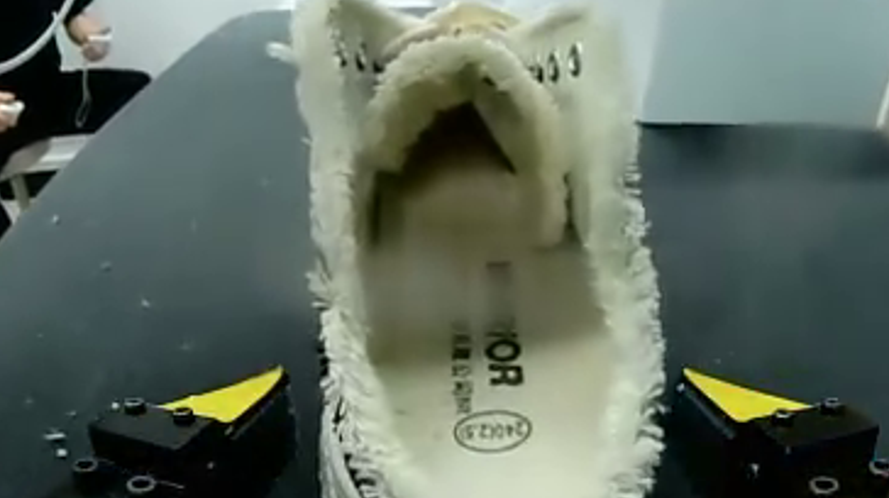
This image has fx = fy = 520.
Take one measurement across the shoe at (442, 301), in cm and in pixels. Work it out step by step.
True size: about 7.1 cm
Edges: (320, 311), (656, 286)
Apparent size = sqrt((656 - 320)^2 + (311 - 286)^2) = 337 px
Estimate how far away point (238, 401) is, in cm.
8.4
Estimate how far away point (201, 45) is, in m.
0.473
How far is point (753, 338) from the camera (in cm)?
16.9
